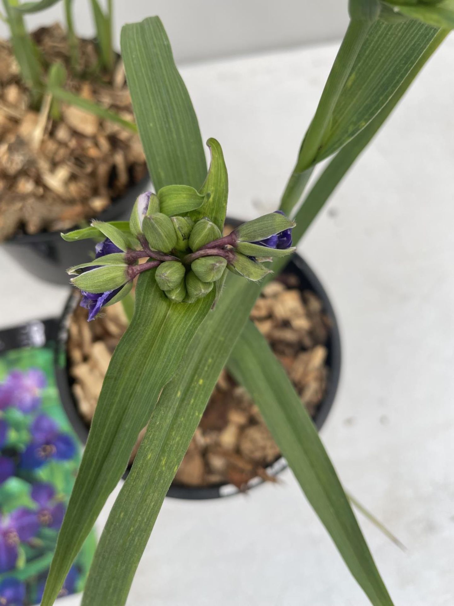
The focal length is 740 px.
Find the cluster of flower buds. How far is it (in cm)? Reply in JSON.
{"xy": [176, 249], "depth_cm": 19.6}
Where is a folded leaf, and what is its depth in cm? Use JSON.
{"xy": [162, 106], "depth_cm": 23.0}
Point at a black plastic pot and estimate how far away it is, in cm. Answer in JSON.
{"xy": [276, 466], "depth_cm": 32.1}
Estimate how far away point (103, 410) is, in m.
0.19
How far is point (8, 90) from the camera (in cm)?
36.3
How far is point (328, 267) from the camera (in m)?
0.44
